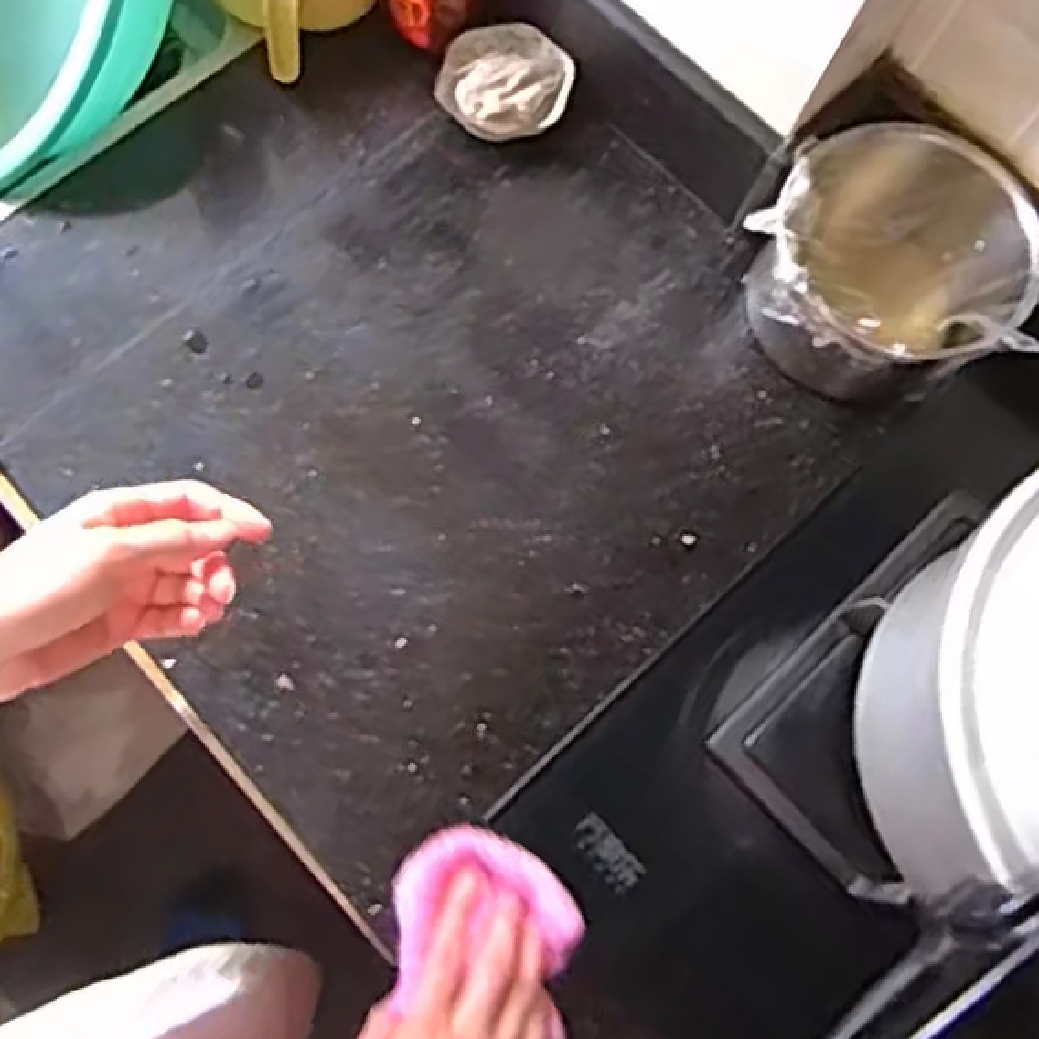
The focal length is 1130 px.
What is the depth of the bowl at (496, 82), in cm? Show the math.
Opposite edges: (434, 81), (575, 80)
Actual size ≈ 10.3 cm
Size in pixels = √((575 − 434)² + (81 − 80)²) = 141 px
Distance from the camera = focal length × actual size ÷ size in pixels = 1130 × 10.3 ÷ 141 = 82.5 cm
